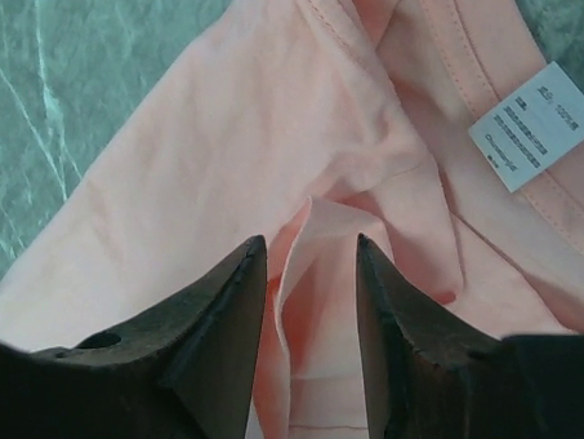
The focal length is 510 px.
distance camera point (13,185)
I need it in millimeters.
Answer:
336 mm
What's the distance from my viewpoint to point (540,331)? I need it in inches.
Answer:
7.2 in
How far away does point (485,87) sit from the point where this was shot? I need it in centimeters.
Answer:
15.8 cm
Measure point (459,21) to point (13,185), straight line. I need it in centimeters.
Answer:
29.8 cm
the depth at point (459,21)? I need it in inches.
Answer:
6.0 in
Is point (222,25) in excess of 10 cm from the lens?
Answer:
yes
